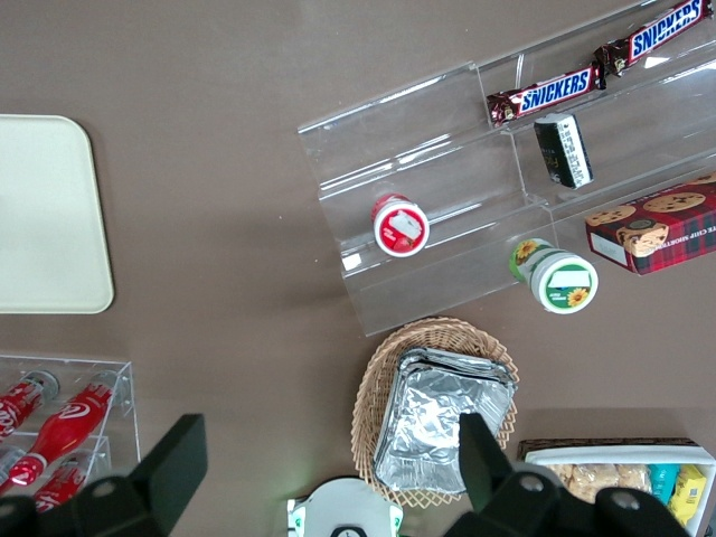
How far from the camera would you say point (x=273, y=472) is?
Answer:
70.3cm.
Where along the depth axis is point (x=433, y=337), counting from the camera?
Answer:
63.1cm.
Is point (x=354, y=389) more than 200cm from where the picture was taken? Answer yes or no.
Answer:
No.
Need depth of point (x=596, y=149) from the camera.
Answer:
57.1cm.
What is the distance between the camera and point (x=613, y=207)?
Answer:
50.2cm.
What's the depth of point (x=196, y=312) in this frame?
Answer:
62.4cm.
